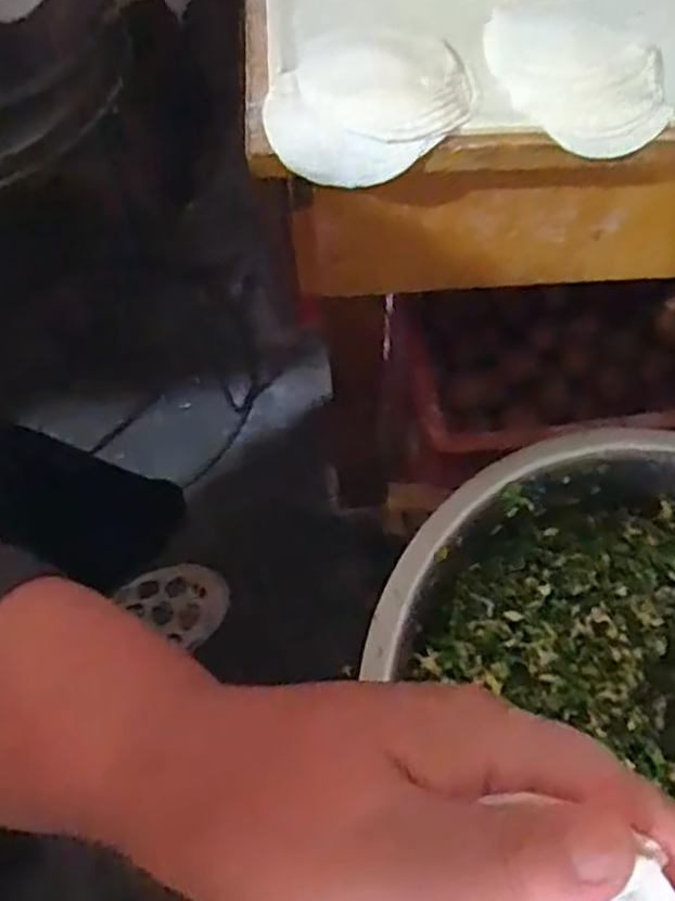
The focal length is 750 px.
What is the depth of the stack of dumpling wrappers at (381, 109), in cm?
35.8
